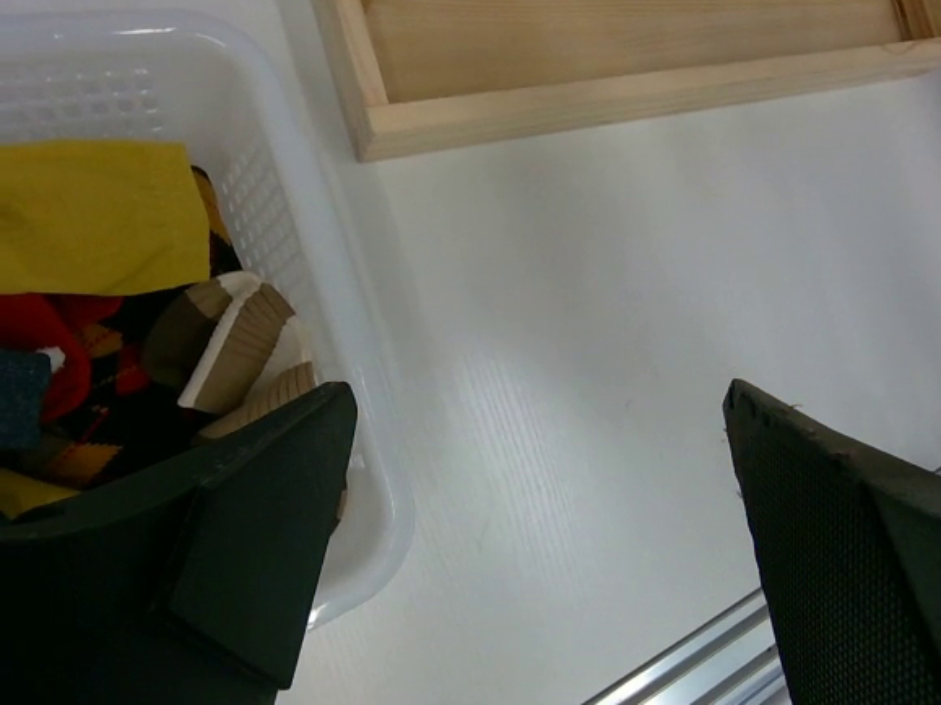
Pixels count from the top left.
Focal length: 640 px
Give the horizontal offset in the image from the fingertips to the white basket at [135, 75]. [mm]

Left 174 millimeters

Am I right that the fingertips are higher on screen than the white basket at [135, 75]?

No

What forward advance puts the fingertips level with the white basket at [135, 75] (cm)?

17 centimeters

